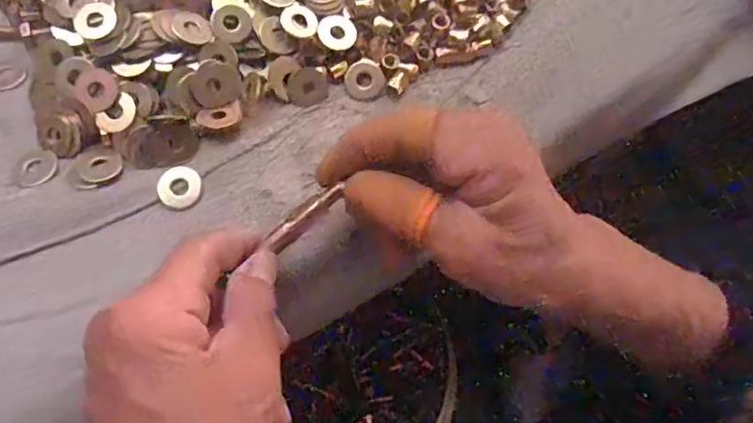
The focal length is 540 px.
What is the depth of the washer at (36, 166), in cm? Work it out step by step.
Opposite edges: (13, 170), (58, 170)
Real size ≈ 2.2 cm
Size in the image = 58 - 13 = 45 px
Distance = focal length * real size / size in the image = 540 * 2.2 / 45 = 26.4 cm
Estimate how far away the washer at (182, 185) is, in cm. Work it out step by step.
Opposite edges: (156, 188), (202, 188)
Real size ≈ 2.3 cm
Size in the image = 202 - 156 = 46 px
Distance = focal length * real size / size in the image = 540 * 2.3 / 46 = 27.0 cm
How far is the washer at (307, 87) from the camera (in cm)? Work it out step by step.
Opposite edges: (286, 87), (329, 87)
Real size ≈ 2.3 cm
Size in the image = 329 - 286 = 43 px
Distance = focal length * real size / size in the image = 540 * 2.3 / 43 = 28.9 cm
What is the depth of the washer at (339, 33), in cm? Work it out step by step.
Opposite edges: (316, 33), (357, 33)
Real size ≈ 2.2 cm
Size in the image = 357 - 316 = 41 px
Distance = focal length * real size / size in the image = 540 * 2.2 / 41 = 29.0 cm
